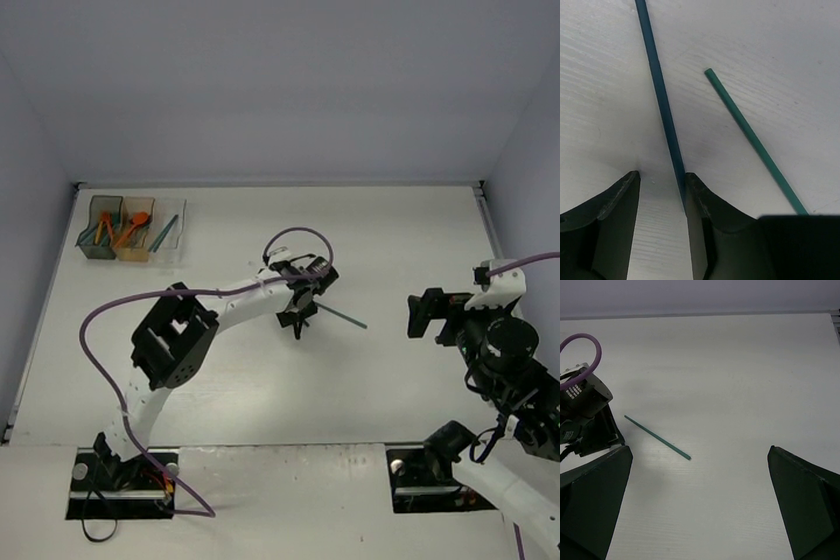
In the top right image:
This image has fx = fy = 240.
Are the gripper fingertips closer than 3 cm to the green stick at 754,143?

No.

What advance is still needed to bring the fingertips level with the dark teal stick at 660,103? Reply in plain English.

2.4 cm forward.

